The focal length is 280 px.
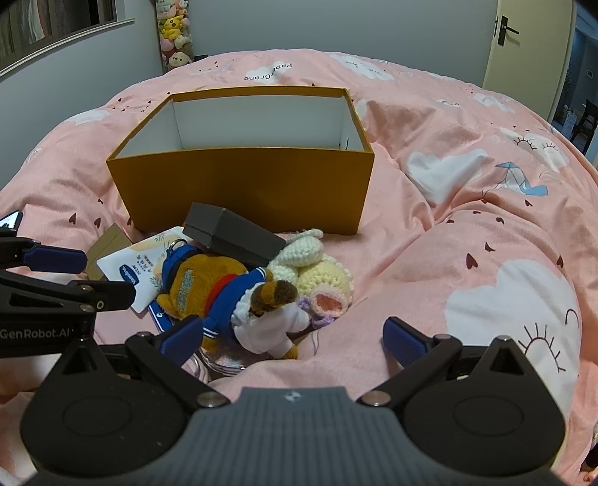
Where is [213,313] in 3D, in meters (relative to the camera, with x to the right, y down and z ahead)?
(-0.056, 0.044, 0.183)

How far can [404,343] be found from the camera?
109 mm

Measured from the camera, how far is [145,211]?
0.306m

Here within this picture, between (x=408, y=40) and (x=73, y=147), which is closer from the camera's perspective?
(x=73, y=147)

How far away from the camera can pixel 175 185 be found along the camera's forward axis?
0.973ft

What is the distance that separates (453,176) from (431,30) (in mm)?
1794

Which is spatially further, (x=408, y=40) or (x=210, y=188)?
(x=408, y=40)

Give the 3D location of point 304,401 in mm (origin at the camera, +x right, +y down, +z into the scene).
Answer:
(2, 33, 54)

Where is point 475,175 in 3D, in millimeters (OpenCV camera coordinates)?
(251, -102, 321)

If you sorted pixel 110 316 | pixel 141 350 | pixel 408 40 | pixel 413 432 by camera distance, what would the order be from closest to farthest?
pixel 413 432 < pixel 141 350 < pixel 110 316 < pixel 408 40

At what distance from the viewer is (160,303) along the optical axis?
0.214 metres

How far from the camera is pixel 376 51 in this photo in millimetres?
1516

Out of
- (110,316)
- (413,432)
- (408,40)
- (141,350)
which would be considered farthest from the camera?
(408,40)

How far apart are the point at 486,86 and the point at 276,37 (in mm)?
1560

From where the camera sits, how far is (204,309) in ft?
0.626

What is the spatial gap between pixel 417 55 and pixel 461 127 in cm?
167.5

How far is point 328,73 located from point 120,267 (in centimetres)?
75.4

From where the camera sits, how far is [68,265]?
15.7cm

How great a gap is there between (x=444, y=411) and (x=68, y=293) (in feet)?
0.469

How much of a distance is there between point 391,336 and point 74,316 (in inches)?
5.55

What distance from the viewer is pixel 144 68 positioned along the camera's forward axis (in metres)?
1.277

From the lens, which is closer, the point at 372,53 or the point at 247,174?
the point at 247,174

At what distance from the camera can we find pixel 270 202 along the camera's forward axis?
295 mm
